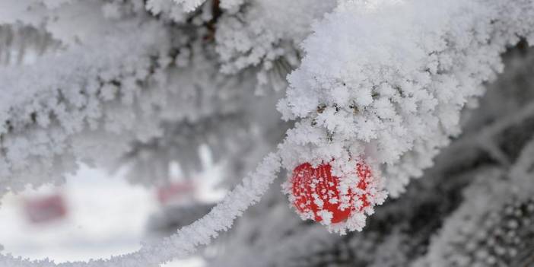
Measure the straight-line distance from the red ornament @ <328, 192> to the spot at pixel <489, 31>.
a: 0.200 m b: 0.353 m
a

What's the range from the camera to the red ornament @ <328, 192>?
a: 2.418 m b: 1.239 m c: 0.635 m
c

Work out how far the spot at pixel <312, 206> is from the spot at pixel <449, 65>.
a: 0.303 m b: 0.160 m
b

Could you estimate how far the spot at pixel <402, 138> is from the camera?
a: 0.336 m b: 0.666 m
b

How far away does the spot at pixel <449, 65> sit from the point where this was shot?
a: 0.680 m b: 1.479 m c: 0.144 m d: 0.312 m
a

